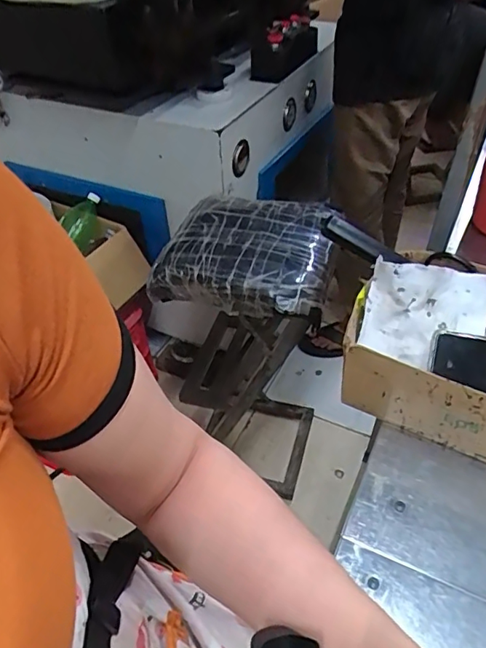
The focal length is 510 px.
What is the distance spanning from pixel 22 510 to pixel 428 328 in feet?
1.613

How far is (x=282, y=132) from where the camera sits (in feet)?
4.363

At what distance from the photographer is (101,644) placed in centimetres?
31.7

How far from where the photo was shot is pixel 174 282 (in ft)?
2.847

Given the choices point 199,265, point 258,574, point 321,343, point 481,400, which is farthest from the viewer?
point 321,343

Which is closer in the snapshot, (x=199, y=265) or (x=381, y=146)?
(x=199, y=265)

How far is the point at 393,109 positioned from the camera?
1.224 meters

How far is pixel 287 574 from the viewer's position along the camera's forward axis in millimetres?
275

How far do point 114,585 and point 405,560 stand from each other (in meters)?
0.275

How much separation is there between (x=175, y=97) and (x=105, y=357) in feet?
3.263

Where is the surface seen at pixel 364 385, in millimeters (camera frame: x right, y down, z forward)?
(134, 68, 562)

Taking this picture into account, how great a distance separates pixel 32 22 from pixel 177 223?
500mm

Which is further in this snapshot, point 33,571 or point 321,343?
point 321,343

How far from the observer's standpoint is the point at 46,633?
196mm

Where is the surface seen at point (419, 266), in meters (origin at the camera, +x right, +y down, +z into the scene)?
(0.201, -0.066, 0.580)

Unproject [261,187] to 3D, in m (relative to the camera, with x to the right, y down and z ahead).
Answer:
(0.046, -0.335, 1.251)

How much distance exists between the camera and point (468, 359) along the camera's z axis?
0.568 meters

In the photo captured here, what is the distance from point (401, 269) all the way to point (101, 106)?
0.832 m

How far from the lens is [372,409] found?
1.908 feet

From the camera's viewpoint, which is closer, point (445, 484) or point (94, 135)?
point (445, 484)

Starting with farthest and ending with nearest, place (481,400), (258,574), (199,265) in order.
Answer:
(199,265) > (481,400) > (258,574)

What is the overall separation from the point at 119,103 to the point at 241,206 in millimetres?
372

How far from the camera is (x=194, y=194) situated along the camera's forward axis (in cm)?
117.1
